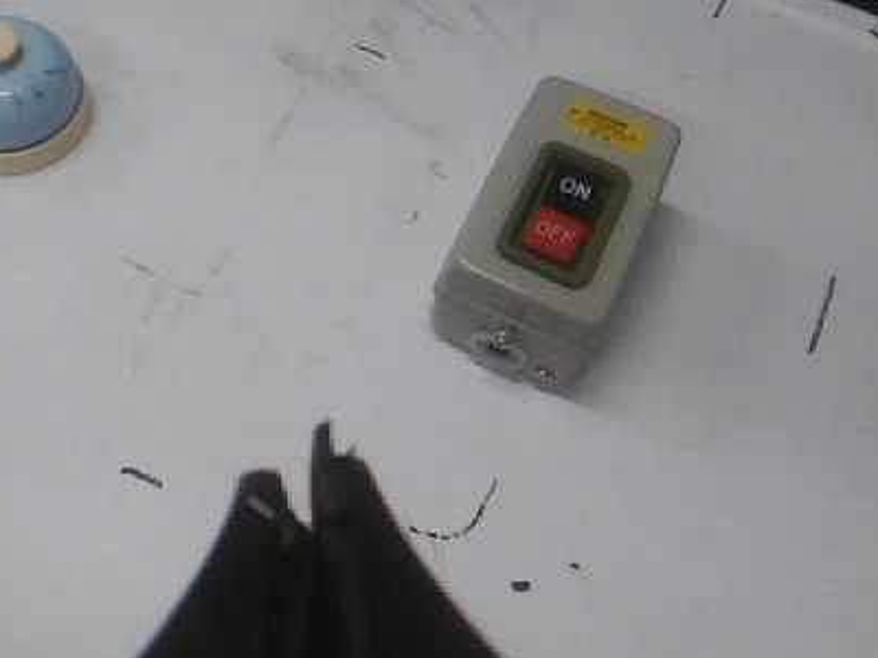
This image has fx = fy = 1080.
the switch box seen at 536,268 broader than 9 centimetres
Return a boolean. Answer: False
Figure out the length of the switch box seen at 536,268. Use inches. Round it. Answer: About 4 inches.
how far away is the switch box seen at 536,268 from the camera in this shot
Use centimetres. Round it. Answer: About 35 centimetres.
